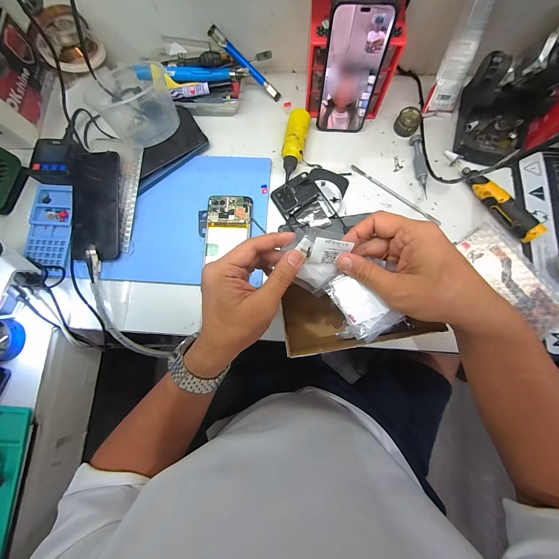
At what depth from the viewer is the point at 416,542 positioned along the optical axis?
0.218 meters

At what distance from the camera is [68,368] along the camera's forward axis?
1.350ft

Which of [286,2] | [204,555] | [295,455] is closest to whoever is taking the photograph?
[204,555]

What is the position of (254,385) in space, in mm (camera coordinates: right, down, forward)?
(-47, 202, 475)

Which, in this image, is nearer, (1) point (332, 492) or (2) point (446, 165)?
(1) point (332, 492)

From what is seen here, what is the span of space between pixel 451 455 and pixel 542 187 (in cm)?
108.6

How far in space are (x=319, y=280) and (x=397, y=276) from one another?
0.079 m

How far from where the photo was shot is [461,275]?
202 mm

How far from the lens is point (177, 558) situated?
19.2 centimetres

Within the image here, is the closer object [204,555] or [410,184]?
[204,555]

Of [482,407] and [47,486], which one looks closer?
[482,407]

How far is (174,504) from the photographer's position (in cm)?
21.7

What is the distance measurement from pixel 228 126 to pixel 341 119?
0.632ft

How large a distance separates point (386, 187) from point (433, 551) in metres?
0.435

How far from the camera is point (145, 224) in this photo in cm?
40.1

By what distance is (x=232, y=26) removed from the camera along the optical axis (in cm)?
39.8

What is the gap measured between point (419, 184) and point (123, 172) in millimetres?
473

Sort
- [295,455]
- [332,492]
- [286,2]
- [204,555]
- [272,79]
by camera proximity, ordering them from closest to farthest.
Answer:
1. [204,555]
2. [332,492]
3. [295,455]
4. [286,2]
5. [272,79]

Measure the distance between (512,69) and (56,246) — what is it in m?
0.711

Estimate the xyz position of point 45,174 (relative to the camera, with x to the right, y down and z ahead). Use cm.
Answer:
(-36.5, -16.3, 38.9)

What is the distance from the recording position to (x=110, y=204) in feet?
1.265

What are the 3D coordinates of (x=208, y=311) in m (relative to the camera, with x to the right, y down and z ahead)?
(-0.067, 0.030, 0.236)

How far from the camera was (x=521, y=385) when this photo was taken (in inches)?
8.66
